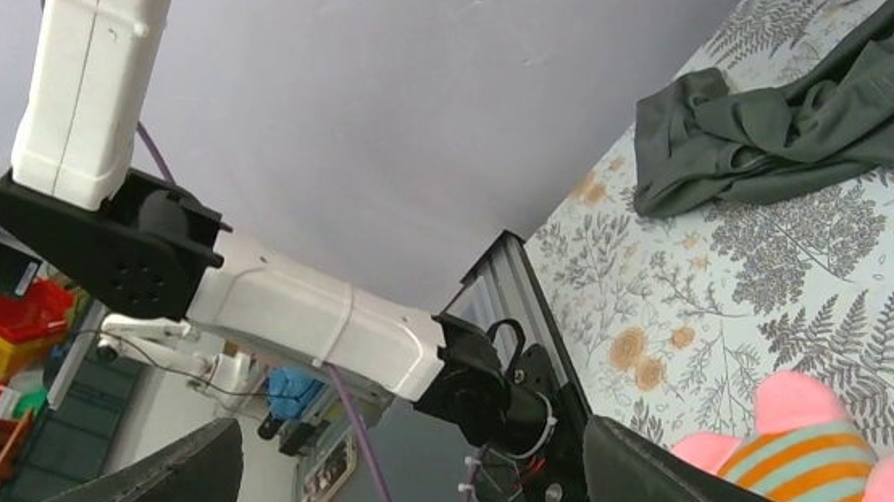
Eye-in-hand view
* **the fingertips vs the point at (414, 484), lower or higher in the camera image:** Higher.
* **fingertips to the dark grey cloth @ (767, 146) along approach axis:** 32.2 centimetres.
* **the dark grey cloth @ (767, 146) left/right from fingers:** Right by 25.1 centimetres.
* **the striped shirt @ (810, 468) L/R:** Right.
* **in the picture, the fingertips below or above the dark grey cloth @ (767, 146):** Below.
